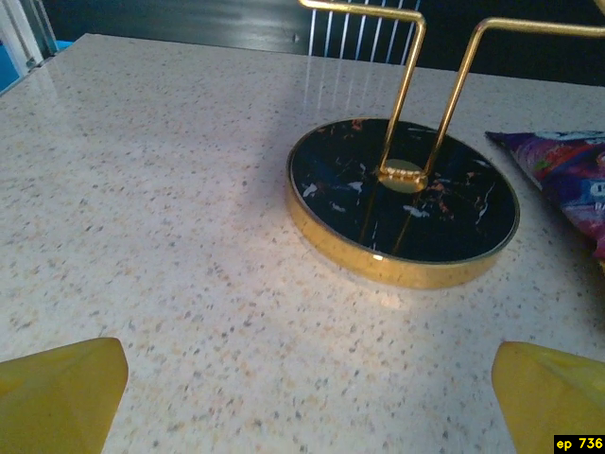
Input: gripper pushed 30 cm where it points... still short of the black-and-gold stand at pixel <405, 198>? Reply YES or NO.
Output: NO
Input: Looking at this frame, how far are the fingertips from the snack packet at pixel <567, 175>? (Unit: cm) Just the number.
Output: 24.9
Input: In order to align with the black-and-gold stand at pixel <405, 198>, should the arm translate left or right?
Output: right
